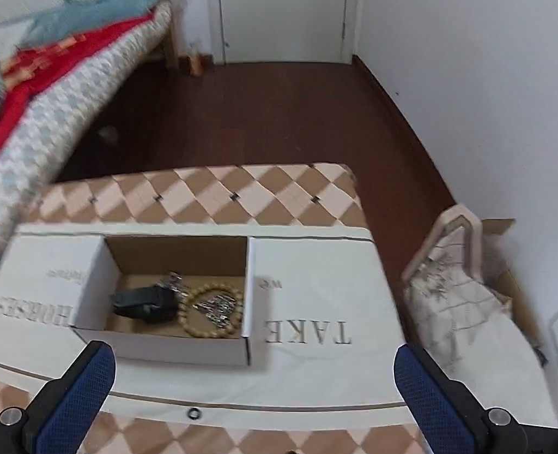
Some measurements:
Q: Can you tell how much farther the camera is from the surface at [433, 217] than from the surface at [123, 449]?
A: ~88.8 cm.
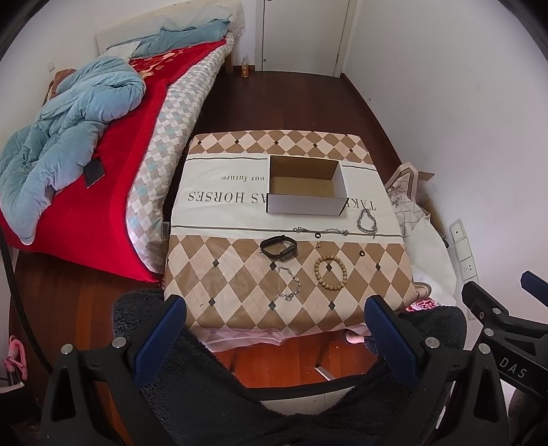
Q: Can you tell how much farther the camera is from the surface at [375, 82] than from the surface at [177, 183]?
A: ~68.8 cm.
